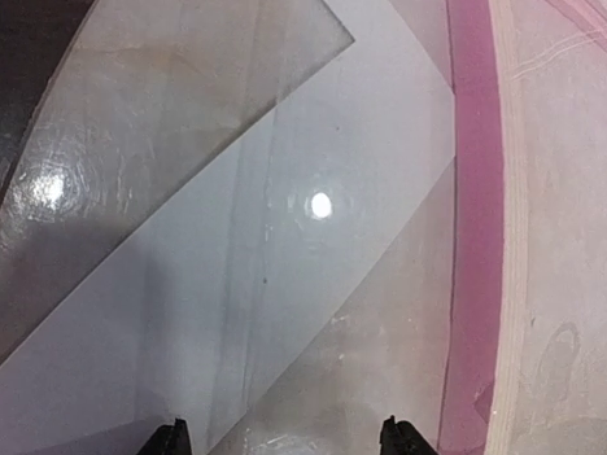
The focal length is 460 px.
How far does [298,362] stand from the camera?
0.370 feet

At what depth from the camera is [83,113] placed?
9.0cm

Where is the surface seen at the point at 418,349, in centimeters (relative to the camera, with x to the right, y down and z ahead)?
(3.5, 3.7, 13.3)

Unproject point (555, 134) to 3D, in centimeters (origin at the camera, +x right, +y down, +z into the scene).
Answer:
(11.4, -4.1, 18.3)

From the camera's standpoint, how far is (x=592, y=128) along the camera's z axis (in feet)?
0.670

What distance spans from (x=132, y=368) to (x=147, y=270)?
22 millimetres

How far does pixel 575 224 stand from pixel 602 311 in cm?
5.4

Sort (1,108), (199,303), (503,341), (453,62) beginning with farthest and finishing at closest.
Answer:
(453,62), (503,341), (199,303), (1,108)

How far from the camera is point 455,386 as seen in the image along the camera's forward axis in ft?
0.442

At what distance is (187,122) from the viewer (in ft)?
0.335

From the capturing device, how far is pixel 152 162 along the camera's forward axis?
98mm

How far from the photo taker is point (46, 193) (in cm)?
8.5

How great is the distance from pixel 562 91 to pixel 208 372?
0.198 meters

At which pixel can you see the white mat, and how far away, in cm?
[291,244], 11.4 cm

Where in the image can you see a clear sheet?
(161, 100)

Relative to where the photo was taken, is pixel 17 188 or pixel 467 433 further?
pixel 467 433

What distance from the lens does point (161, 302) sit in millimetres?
96

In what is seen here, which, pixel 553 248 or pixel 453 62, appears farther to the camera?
pixel 553 248

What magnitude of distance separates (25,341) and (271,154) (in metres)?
0.072
